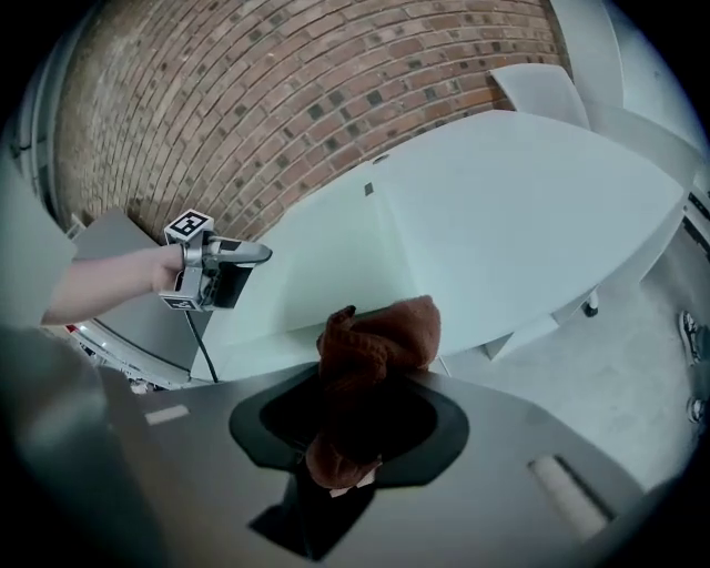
**Question:** Find the distance between the cloth at (372, 356) and the camera. Report lengths in meters. Number only.
**Answer:** 0.081

**Question:** Please determine how far apart the cloth at (372, 356) and point (430, 160) are. Report lengths in meters. Number only.
**Answer:** 0.396

**Question:** depth of point (273, 144) relative to point (430, 160), how much more
Report lengths in meters. Number only.
**Answer:** 0.153

**Question:** How far apart, point to point, are point (225, 214) and point (327, 363) (meters)? Number only.
**Answer:** 0.833

**Question:** distance from camera to point (327, 363) (meters)? Number only.
**Answer:** 0.080

